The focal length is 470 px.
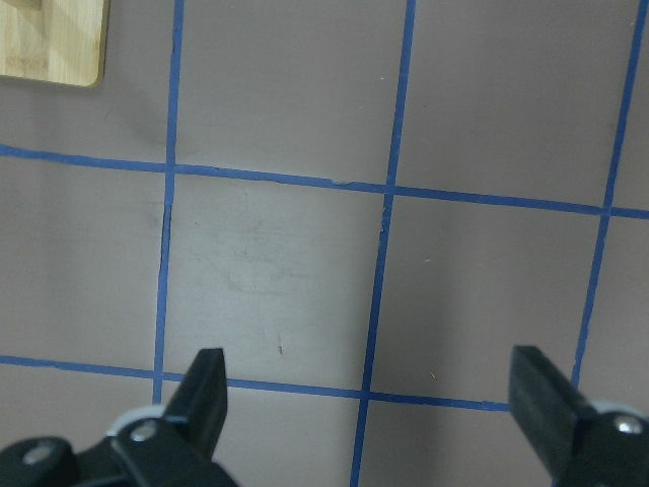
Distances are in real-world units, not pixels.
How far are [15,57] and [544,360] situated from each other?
586 mm

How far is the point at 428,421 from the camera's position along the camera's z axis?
1.774 ft

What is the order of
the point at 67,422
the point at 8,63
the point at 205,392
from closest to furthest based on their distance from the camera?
the point at 205,392, the point at 8,63, the point at 67,422

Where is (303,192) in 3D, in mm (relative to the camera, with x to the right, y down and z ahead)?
(-26, -59, 519)

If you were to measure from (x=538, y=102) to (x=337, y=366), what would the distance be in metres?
0.367

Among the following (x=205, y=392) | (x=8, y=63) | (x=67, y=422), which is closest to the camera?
(x=205, y=392)

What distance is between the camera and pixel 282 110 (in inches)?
20.13

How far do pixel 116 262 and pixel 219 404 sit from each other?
0.442m

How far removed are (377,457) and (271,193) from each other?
1.069ft

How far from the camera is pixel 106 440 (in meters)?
0.107

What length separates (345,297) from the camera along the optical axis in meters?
0.528

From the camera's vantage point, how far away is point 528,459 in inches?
21.49

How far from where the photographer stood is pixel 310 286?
52.7 cm

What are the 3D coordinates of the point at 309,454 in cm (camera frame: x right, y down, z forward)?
(-2.0, 24.1, 54.2)

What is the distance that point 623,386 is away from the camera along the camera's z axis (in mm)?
538

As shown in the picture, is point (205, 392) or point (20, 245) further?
point (20, 245)

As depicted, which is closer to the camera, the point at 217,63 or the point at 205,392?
the point at 205,392

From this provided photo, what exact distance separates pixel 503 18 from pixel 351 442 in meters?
0.500

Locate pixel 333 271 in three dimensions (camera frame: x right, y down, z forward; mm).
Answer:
(7, 29, 526)

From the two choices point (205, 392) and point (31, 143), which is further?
point (31, 143)

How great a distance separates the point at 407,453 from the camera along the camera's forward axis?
0.543 metres

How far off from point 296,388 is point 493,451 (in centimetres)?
24.0

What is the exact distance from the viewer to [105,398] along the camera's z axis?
1.756ft
